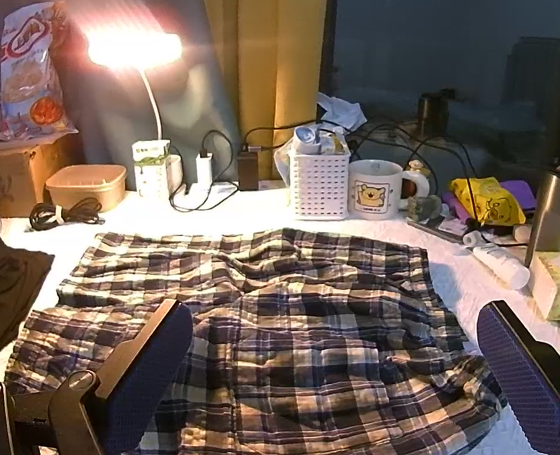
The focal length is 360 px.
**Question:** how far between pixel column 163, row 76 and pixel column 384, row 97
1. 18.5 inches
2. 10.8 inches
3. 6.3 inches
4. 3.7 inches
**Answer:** 1. 18.5 inches

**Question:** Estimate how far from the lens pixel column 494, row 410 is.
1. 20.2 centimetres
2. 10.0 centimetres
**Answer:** 1. 20.2 centimetres

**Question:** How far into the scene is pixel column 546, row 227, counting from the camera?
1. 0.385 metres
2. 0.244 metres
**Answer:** 1. 0.385 metres

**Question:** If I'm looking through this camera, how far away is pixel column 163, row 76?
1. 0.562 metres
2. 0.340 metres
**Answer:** 1. 0.562 metres

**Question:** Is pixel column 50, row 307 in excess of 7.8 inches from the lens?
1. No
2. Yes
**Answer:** 2. Yes

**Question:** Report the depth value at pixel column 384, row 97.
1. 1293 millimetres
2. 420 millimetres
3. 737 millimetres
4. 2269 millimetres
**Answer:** 3. 737 millimetres

